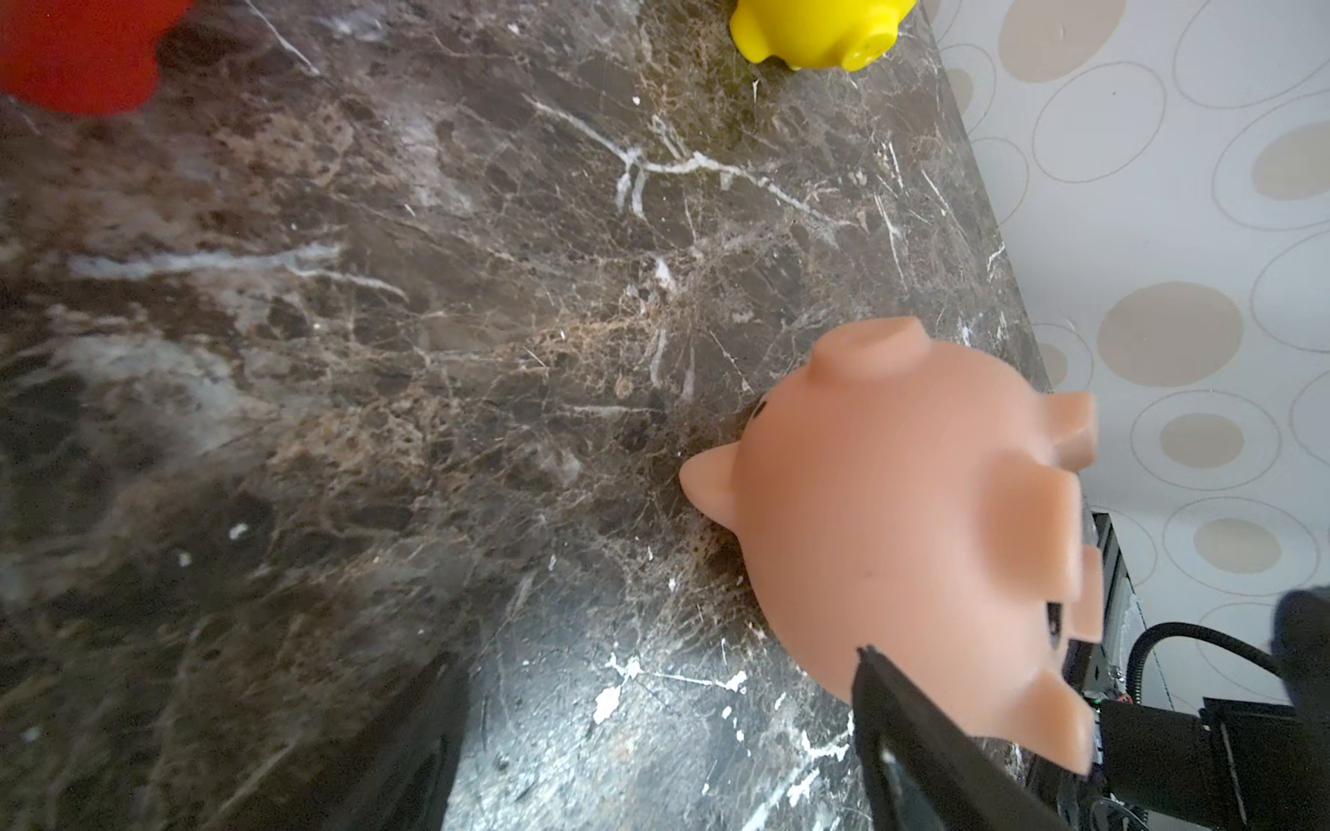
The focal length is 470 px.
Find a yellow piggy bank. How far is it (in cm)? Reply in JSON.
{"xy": [814, 32], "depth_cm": 24.2}
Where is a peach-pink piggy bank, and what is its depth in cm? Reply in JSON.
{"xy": [893, 489], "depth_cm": 11.6}
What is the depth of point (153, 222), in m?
0.103
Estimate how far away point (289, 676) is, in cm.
10.2
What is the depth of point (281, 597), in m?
0.103
